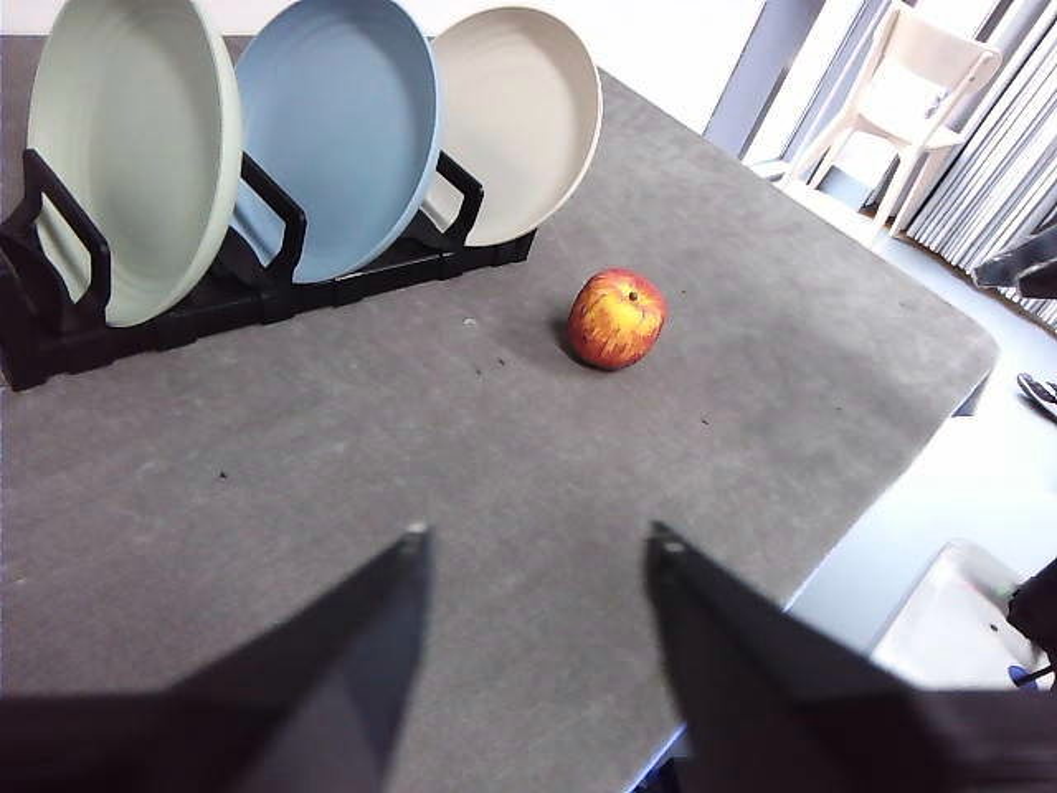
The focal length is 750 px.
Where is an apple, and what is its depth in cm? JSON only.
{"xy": [618, 314], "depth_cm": 55.4}
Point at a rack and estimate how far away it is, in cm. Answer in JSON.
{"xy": [53, 334], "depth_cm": 42.3}
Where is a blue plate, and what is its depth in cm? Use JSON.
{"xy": [339, 86], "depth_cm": 53.7}
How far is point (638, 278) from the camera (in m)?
0.581
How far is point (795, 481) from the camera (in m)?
0.571
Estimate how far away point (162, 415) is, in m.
0.431
